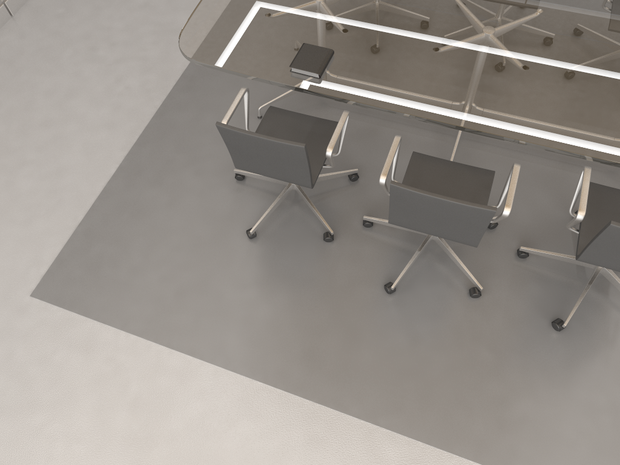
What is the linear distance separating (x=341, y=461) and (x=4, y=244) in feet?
7.23

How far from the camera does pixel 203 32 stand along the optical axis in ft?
9.16

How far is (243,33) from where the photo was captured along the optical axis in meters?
2.77

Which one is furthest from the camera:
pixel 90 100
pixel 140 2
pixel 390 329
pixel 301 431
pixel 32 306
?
pixel 140 2

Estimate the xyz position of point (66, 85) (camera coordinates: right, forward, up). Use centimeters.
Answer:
(-167, 369, 101)

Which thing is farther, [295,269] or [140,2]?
[140,2]

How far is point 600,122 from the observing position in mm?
2345

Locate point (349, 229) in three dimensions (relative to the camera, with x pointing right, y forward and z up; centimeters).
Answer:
(22, 297, 2)

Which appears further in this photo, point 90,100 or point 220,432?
point 90,100

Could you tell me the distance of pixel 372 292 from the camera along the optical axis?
2.77 m

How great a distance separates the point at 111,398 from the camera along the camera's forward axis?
2568mm

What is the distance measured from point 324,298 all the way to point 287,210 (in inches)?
23.1

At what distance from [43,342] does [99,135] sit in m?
1.38

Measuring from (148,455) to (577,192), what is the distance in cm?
227

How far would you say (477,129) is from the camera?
2361 millimetres

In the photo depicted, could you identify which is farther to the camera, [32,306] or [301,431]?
[32,306]

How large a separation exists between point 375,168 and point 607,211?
1.25 m

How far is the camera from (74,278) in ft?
9.54

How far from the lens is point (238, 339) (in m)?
2.68

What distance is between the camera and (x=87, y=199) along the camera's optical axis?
3183 millimetres

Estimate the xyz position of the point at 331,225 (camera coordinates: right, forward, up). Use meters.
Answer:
(0.12, 2.99, 0.04)

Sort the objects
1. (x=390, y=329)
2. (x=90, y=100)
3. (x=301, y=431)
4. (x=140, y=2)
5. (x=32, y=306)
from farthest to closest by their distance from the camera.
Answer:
(x=140, y=2) > (x=90, y=100) > (x=32, y=306) > (x=390, y=329) > (x=301, y=431)

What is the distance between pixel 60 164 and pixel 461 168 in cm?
240
